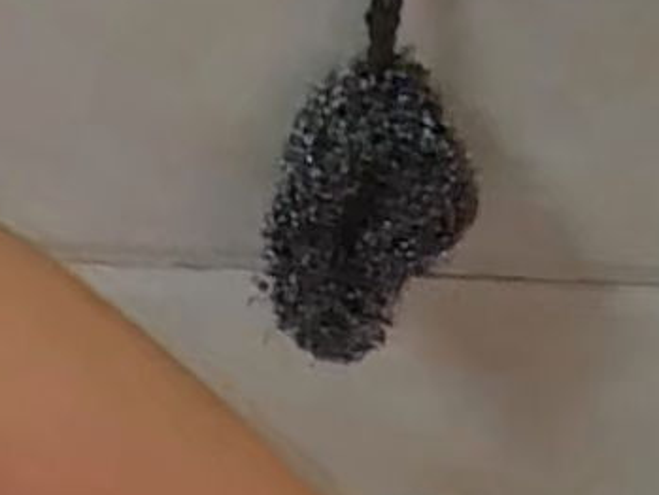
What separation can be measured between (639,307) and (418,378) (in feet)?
0.316

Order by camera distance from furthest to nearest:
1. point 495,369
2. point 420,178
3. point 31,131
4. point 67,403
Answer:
point 495,369 → point 31,131 → point 420,178 → point 67,403

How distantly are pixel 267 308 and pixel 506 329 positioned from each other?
13.2 cm

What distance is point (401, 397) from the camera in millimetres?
512

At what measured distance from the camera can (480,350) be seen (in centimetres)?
49.7

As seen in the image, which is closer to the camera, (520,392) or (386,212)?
(386,212)

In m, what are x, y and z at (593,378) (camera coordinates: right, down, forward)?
(0.110, 0.055, 0.501)

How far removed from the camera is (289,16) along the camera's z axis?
38.2 cm

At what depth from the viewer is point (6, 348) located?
0.214 m

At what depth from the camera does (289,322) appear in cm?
39.0

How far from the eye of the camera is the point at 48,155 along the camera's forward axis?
0.431 metres

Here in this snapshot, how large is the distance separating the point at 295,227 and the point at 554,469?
0.676ft

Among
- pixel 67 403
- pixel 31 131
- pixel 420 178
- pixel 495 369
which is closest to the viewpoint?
pixel 67 403

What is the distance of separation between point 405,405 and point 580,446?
0.260 feet

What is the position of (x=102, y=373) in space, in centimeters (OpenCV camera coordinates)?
(-4.0, 2.2, 21.3)

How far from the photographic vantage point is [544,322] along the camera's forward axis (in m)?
0.484

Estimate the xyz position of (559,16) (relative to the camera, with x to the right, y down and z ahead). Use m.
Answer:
(0.071, -0.071, 0.375)

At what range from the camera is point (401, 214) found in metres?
0.380

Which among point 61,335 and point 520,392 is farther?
point 520,392

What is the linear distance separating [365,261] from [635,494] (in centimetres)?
21.3

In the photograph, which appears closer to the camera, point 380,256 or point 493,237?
point 380,256

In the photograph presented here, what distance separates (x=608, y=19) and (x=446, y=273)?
13.4cm

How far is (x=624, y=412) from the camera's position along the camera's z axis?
50.9 centimetres
